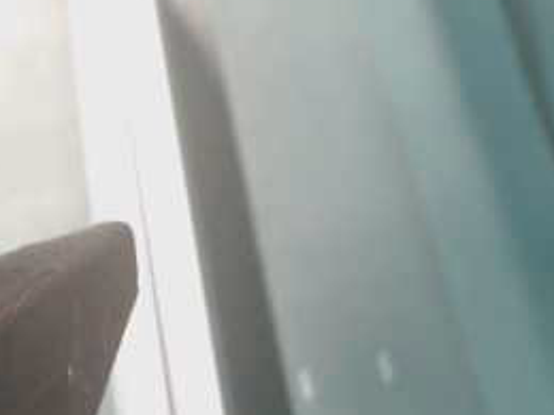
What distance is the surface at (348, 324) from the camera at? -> In camera coordinates, the surface at (348, 324) has a depth of 46.3 cm.
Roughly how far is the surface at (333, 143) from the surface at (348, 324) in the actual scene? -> The surface at (348, 324) lies at a distance from the surface at (333, 143) of about 7.4 cm.
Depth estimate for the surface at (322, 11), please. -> The surface at (322, 11) lies at roughly 53.7 cm from the camera.
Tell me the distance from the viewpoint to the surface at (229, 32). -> From the viewpoint of this photo, the surface at (229, 32) is 53.8 cm away.
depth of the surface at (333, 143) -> The camera sees the surface at (333, 143) at a depth of 50.3 cm.
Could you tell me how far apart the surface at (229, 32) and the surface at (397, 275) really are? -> Between the surface at (229, 32) and the surface at (397, 275), the distance is 12.8 cm.
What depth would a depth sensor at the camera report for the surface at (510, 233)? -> The camera is separated from the surface at (510, 233) by 47.4 cm.
